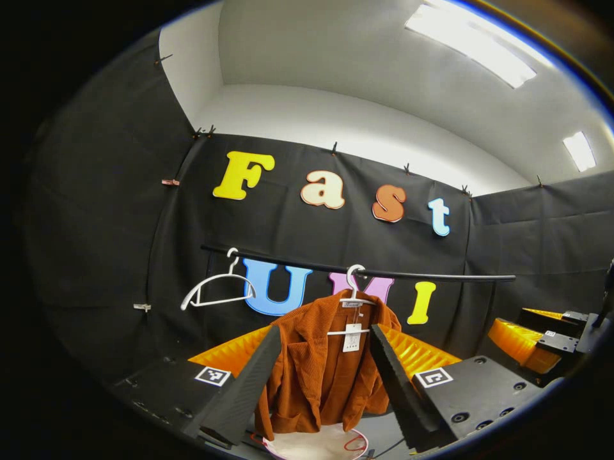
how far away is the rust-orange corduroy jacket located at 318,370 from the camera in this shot 0.33m
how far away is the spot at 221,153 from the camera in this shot 1.06m
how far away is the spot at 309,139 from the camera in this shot 1.77m
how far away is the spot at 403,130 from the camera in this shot 1.82m
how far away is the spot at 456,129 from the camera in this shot 1.76m
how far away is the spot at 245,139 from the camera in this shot 1.12m
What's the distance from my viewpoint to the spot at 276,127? 1.76m
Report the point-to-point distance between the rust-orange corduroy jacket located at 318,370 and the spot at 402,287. 0.75m
